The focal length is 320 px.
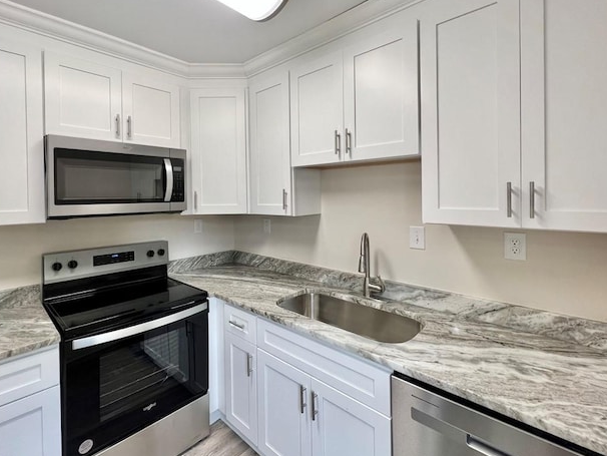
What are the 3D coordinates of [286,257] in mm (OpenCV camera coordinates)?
(-127, 224, 2452)

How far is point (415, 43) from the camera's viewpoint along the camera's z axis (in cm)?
134

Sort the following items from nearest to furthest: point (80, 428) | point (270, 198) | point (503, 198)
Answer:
point (503, 198) < point (80, 428) < point (270, 198)

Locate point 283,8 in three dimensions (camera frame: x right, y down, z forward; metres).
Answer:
(-0.09, -1.03, 1.49)

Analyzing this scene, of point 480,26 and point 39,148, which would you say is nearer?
point 480,26

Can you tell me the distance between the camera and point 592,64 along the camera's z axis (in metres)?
0.94

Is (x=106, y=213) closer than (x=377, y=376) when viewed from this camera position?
No

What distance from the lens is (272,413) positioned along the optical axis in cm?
164

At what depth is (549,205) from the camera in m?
1.04

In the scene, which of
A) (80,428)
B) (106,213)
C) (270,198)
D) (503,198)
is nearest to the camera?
(503,198)

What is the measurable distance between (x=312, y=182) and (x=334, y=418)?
1.35 metres

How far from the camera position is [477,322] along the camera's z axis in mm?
1440

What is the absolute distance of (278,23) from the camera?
163cm

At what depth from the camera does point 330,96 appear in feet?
5.53

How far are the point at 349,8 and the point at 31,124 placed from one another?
5.36 feet

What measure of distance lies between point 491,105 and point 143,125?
1.85 metres

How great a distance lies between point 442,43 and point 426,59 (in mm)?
76

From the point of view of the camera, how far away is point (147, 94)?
1.97m

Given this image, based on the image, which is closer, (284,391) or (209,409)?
(284,391)

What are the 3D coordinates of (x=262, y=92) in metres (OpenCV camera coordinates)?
(-0.27, -0.89, 2.10)

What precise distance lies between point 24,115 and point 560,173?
226cm

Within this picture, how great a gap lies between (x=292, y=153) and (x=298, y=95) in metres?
0.33

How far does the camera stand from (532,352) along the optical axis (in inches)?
44.8
